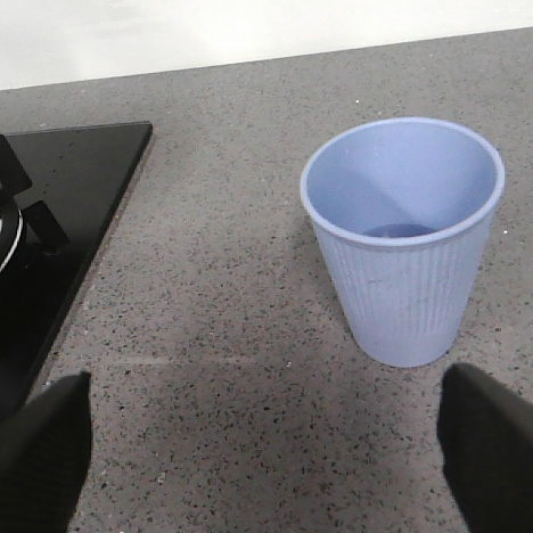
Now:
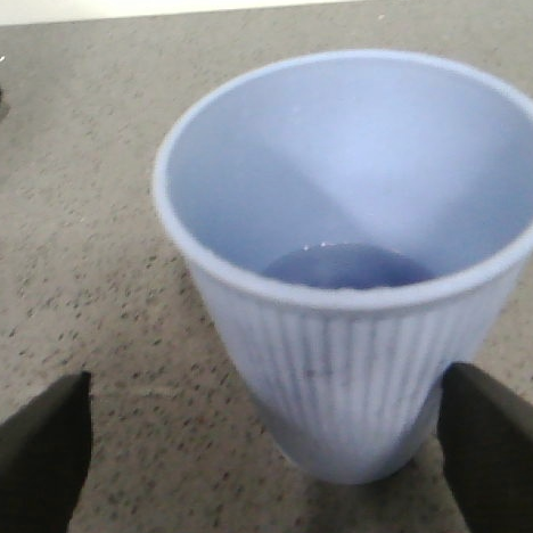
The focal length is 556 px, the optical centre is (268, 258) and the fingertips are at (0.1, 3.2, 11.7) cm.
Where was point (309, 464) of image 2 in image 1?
[377, 349]
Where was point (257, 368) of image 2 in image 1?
[344, 281]
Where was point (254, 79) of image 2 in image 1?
[350, 134]
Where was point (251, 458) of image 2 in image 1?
[346, 348]
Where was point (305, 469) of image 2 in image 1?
[380, 352]
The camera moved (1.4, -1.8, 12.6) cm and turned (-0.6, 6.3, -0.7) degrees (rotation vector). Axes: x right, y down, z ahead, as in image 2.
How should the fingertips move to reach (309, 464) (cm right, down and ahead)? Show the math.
In image 1: (377, 349)
Lens distortion: small
Corrected for the turn = (377, 349) rotated by (0.6, -6.3, 0.7) degrees = (313, 343)
Parallax in y = 343 − 464 = -121 px
Pixels from centre = 343 − 258 = 85 px
Depth = (focal length × move down − pixels from centre × move ahead) / parallax = (556 × (-1.8) − 85 × 12.6) / (-121) = (-1000.8 − 1071) / (-121) = -2071.8 / (-121) = 17.1 cm
Right of the camera = (x − centre x) × depth / focal length = (309 − 268) × 17.1 / 556 = 1.3 cm
Down from the camera = (y − centre y) × depth / focal length = (464 − 258) × 17.1 / 556 = 6.3 cm
From the fingertips = (right, down, depth) − fingertips = (1.3, 6.3, 17.1) − (0.1, 3.2, 11.7) = (1.2, 3.1, 5.4) cm
Between the fingers? no
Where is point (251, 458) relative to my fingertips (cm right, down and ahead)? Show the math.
In image 1: (346, 348)
Lens distortion: small
Corrected for the turn = (346, 348) rotated by (0.6, -6.3, 0.7) degrees = (283, 342)
Parallax in y = 342 − 458 = -116 px
Pixels from centre = 342 − 258 = 84 px
Depth = (focal length × move down − pixels from centre × move ahead) / parallax = (556 × (-1.8) − 84 × 12.6) / (-116) = (-1000.8 − 1058.4) / (-116) = -2059.2 / (-116) = 17.8 cm
Right of the camera = (x − centre x) × depth / focal length = (251 − 268) × 17.8 / 556 = -0.5 cm
Down from the camera = (y − centre y) × depth / focal length = (458 − 258) × 17.8 / 556 = 6.4 cm
From the fingertips = (right, down, depth) − fingertips = (-0.5, 6.4, 17.8) − (0.1, 3.2, 11.7) = (-0.6, 3.2, 6.1) cm
Between the fingers? no
